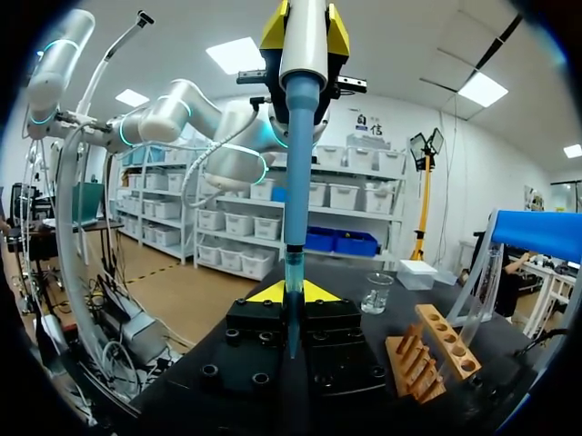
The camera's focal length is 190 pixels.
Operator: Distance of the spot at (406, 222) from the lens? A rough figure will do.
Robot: About 7 feet
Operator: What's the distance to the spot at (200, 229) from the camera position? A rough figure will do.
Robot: About 7 feet
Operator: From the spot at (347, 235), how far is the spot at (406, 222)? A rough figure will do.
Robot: About 3 feet
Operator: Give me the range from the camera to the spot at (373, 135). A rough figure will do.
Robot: About 7 feet
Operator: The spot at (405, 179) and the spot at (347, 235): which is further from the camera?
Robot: The spot at (347, 235)
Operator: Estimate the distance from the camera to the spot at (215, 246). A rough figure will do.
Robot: About 7 feet
